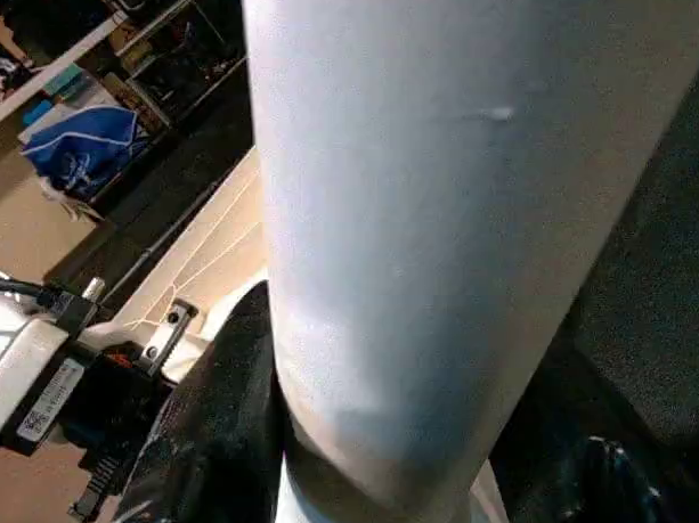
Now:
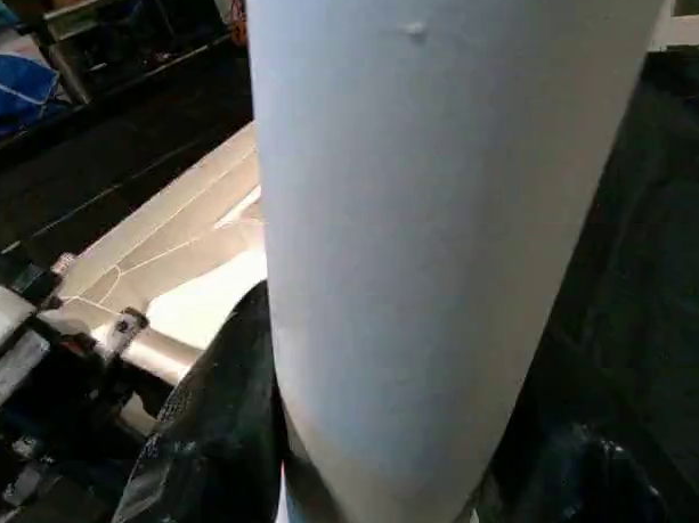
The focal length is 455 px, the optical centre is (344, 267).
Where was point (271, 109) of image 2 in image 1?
moved
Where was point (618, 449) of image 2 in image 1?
on the gripper
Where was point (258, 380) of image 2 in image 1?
on the gripper
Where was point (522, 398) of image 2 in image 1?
on the gripper
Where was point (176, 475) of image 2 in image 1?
on the gripper
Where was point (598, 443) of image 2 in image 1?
on the gripper
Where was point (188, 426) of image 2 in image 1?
on the gripper
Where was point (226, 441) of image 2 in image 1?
on the gripper
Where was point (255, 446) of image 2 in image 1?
on the gripper
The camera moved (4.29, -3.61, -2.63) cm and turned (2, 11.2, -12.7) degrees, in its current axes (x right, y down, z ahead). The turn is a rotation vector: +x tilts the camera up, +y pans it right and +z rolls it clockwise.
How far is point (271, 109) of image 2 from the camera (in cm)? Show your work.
Same point in image 1: it moved, so can't triangulate
Depth ≈ 5.0 cm
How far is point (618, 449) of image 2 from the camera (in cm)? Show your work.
Same point in image 1: it moves with the camera, so can't triangulate
Depth ≈ 5.9 cm
